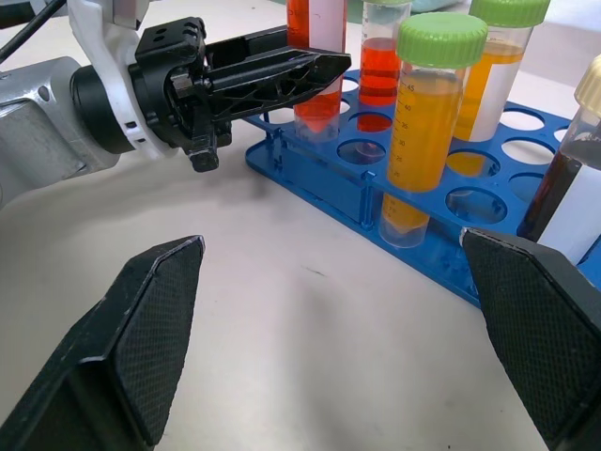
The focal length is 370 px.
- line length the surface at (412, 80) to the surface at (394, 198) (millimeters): 61
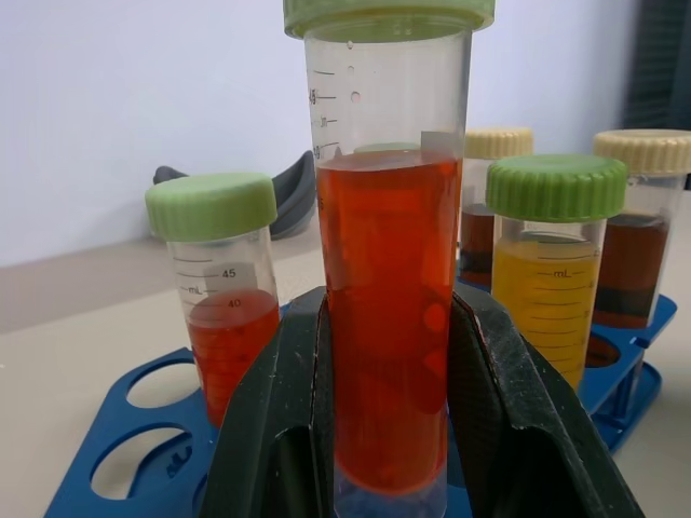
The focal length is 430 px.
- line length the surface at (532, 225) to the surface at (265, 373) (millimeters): 85
